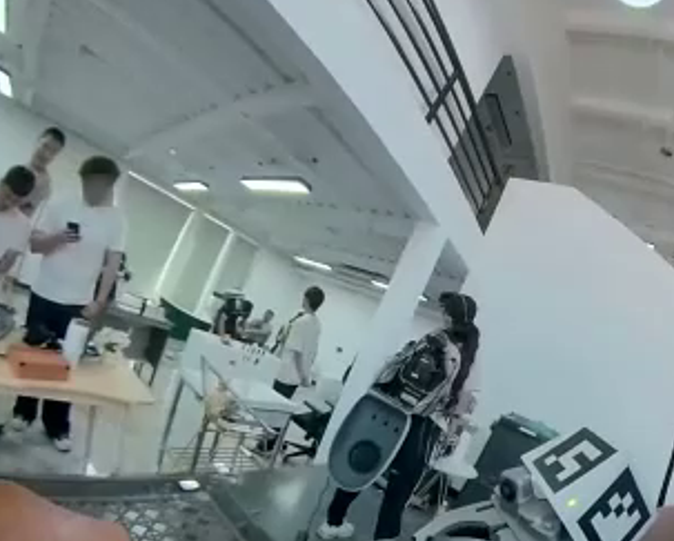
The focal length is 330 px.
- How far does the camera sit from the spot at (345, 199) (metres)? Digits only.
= 4.11
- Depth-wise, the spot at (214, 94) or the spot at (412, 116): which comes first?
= spot at (412, 116)
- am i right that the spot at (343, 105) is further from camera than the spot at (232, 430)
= yes
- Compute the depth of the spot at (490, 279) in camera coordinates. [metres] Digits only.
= 3.37
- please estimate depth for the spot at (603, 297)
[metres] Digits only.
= 2.58
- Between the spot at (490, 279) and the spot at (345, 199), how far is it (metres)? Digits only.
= 1.89
